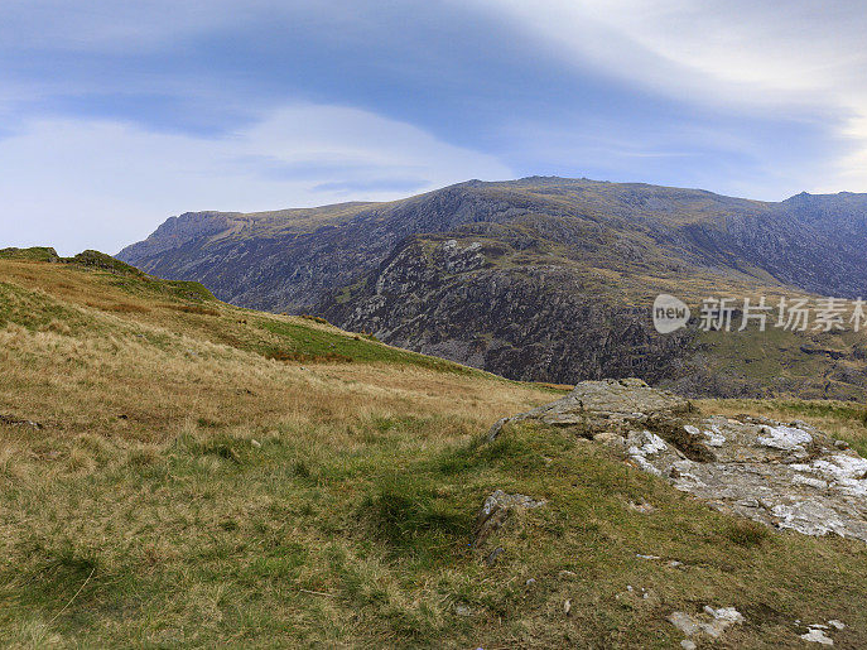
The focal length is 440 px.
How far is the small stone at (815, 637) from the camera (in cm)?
468.4
